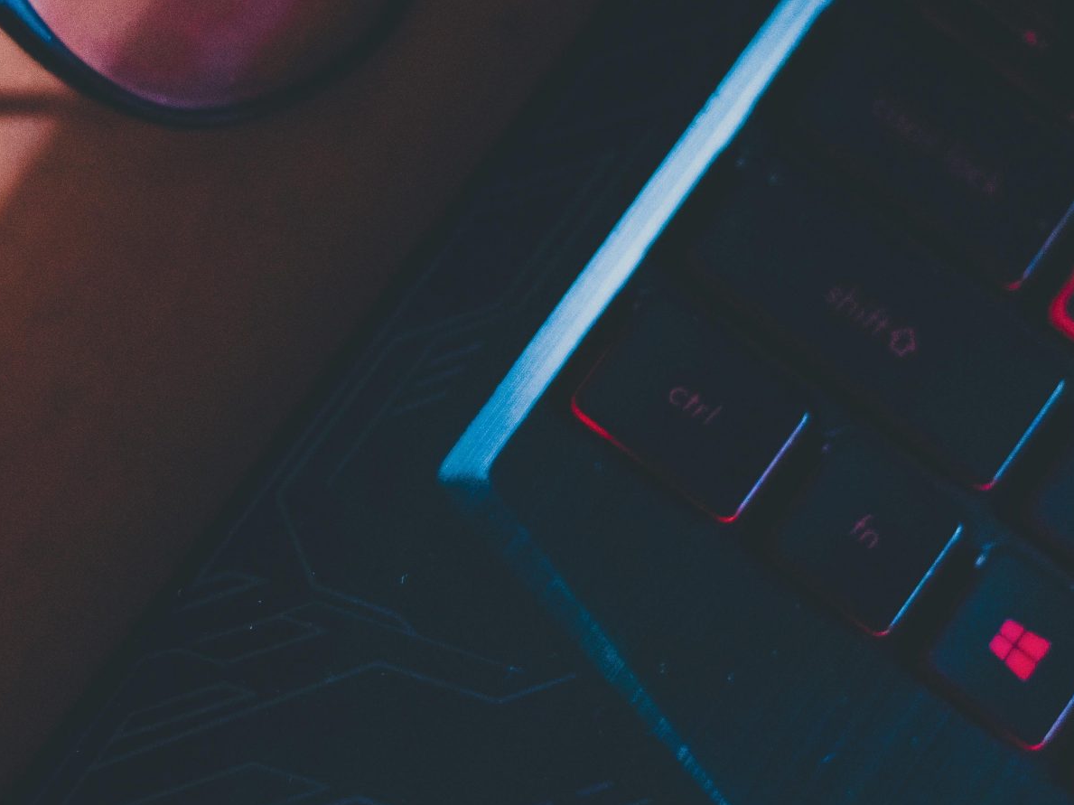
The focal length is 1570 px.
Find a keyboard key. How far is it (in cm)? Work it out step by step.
Pixel: (880, 322)
Opposite edges: (727, 206), (1028, 433)
Apparent size = sqrt((1028 - 727)^2 + (433 - 206)^2) = 377 px
True size ≈ 3.6 cm
Distance from the camera = focal length * true size / apparent size = 1570 * 3.6 / 377 = 15.0 cm
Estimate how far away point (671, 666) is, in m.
0.151
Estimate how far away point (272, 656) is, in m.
0.150
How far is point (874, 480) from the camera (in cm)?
15.2
